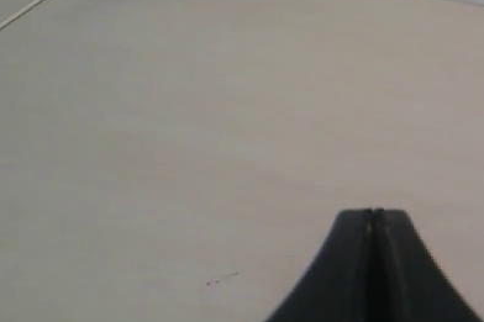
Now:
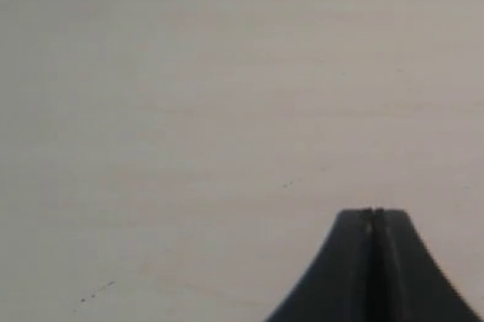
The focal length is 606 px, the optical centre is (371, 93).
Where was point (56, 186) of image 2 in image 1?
[199, 170]
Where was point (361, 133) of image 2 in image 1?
[480, 185]
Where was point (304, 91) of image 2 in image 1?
[429, 130]
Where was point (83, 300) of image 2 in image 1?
[210, 282]
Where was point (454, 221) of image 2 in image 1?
out of view
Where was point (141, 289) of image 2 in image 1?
[262, 286]
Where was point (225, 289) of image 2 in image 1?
hidden
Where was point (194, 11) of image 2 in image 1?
[337, 30]
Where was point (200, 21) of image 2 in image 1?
[341, 41]
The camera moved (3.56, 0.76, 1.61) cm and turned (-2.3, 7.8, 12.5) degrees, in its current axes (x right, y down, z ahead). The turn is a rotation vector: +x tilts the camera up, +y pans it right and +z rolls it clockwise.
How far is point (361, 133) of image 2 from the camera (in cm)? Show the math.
In image 1: (480, 185)
Lens distortion: small
With the camera's turn undone = (480, 185) rotated by (2.3, -7.8, -12.5) degrees = (411, 143)
Parallax in x = 411 - 361 = 50 px
Pixels from centre = 411 - 371 = 40 px
Depth = (focal length × move right - pixels from centre × move ahead) / parallax = (606 × 3.56 - 40 × 1.61) / 50 = (2157.36 - 64.4) / 50 = 2092.96 / 50 = 41.9 cm
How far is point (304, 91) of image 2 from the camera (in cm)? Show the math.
In image 1: (429, 130)
Lens distortion: small
With the camera's turn undone = (429, 130) rotated by (2.3, -7.8, -12.5) degrees = (351, 101)
Parallax in x = 351 - 304 = 47 px
Pixels from centre = 351 - 371 = -20 px
Depth = (focal length × move right - pixels from centre × move ahead) / parallax = (606 × 3.56 - (-20) × 1.61) / 47 = (2157.36 - (-32.2)) / 47 = 2189.56 / 47 = 46.6 cm
